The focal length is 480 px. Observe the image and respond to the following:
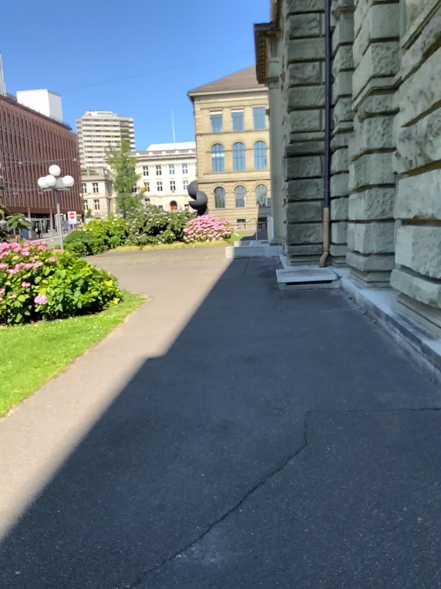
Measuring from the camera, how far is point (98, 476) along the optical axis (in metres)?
2.87

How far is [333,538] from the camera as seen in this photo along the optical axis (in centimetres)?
223

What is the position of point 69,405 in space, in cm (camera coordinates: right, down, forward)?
(-125, 97, 402)

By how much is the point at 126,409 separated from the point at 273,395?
118 cm

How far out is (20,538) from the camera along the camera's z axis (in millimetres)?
2346

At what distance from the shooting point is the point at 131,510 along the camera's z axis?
252 cm

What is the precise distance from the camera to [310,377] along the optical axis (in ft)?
14.1

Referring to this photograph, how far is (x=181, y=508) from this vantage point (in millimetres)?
2523

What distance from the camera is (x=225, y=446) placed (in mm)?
3150

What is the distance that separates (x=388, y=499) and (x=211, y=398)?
1.75 meters

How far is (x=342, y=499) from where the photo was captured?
252cm

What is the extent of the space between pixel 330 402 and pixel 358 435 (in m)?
0.55

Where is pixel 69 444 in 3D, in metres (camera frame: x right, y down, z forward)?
(-1.03, 1.06, 3.31)

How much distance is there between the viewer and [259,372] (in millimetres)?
4496

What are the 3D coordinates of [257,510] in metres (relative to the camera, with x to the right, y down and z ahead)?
(0.19, 1.13, 2.47)

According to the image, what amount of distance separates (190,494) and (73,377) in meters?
2.48

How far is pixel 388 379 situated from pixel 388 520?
6.41 ft
